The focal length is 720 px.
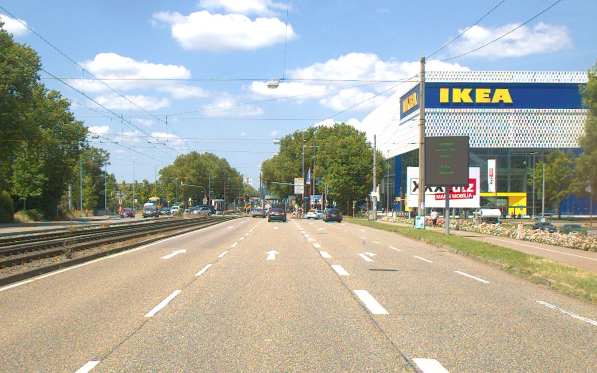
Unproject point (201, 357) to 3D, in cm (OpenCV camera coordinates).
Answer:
(-97, 164, 722)

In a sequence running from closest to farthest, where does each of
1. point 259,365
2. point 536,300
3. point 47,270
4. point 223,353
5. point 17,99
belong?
point 259,365
point 223,353
point 536,300
point 47,270
point 17,99

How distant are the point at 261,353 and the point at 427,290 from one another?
659 centimetres

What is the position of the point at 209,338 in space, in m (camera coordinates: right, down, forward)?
(-1.03, 1.68, 8.29)

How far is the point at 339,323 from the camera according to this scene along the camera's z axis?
9499 millimetres

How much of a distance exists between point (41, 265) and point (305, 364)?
40.6 ft

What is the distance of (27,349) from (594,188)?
2445cm

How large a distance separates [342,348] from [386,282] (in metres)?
7.09

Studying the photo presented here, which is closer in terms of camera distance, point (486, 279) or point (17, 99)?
point (486, 279)

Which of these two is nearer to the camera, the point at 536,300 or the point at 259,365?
the point at 259,365

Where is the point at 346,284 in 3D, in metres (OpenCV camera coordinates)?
(0.95, 1.83, 14.08)

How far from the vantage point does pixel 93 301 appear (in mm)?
11419

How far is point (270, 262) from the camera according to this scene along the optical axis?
1955cm

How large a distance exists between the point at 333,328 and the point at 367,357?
5.94 feet

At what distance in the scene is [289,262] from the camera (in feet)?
64.3

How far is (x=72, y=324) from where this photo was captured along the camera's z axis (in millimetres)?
9242

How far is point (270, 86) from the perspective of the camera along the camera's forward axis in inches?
1681

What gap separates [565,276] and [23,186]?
69956 millimetres

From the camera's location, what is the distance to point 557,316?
10.4m

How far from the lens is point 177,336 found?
845 cm

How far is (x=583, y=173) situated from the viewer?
1093 inches

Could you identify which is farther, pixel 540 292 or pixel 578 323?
pixel 540 292

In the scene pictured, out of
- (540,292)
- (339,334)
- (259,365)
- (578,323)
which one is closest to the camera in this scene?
(259,365)
